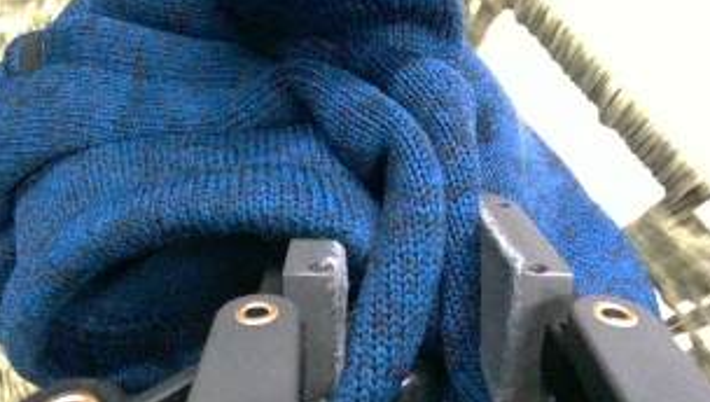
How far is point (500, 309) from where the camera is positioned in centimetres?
8.1

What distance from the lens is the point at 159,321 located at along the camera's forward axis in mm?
98

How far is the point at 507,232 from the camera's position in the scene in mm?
86

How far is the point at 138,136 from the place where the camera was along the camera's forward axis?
3.85 inches

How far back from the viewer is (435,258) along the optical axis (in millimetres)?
87

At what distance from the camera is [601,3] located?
1.164ft

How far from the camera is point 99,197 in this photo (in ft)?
0.30

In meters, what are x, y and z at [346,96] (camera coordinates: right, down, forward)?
(-0.001, -0.019, 0.094)

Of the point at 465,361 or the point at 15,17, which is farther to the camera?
the point at 15,17

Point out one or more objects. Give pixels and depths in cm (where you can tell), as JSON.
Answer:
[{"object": "blue knit", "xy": [218, 143], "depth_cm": 9.7}, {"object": "basket", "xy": [669, 169]}]

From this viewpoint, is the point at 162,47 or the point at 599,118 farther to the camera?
the point at 599,118

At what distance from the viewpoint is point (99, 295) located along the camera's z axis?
9.3cm

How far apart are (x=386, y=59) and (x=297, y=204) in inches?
1.39

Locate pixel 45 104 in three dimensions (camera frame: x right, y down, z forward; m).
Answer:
(-0.060, -0.019, 0.099)

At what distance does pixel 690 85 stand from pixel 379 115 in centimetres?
32.4

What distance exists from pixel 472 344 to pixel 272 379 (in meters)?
0.04

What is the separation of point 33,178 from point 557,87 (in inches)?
11.31

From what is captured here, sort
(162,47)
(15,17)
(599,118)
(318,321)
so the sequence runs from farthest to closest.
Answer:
(599,118)
(15,17)
(162,47)
(318,321)
